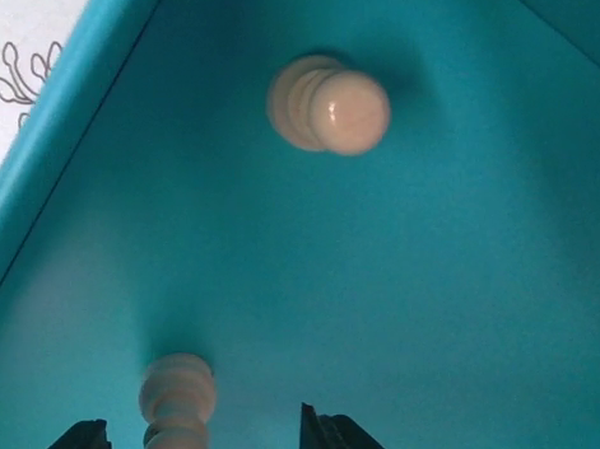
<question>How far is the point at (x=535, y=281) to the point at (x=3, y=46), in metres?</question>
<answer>about 0.111 m</answer>
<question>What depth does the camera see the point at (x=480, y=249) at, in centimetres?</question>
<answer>about 11.4 cm</answer>
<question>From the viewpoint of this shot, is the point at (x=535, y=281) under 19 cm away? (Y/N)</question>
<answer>Y</answer>
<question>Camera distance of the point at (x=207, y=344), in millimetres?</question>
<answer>about 110 mm</answer>
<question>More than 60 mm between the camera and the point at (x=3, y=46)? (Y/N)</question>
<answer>Y</answer>
